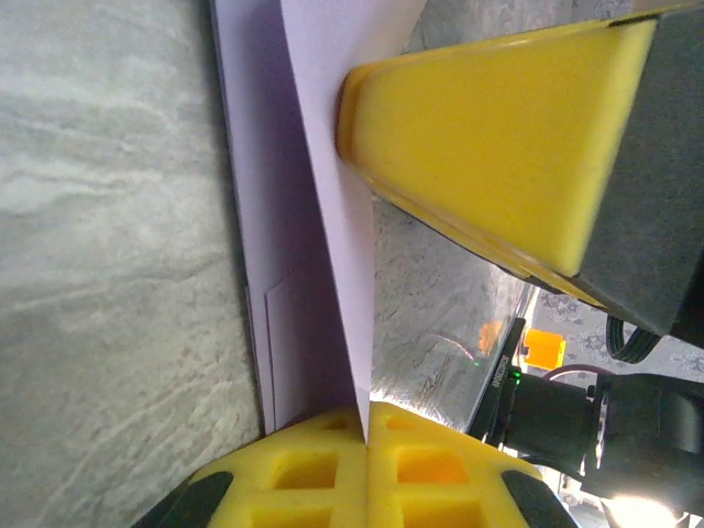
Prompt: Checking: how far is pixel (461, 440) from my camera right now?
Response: Approximately 0.072 m.

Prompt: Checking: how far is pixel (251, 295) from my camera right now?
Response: Approximately 0.067 m.

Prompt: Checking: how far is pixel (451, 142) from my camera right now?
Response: Approximately 0.063 m.

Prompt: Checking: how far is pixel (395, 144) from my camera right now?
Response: Approximately 0.066 m.

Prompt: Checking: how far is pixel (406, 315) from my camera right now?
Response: Approximately 0.137 m.

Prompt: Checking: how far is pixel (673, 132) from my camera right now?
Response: Approximately 0.062 m.

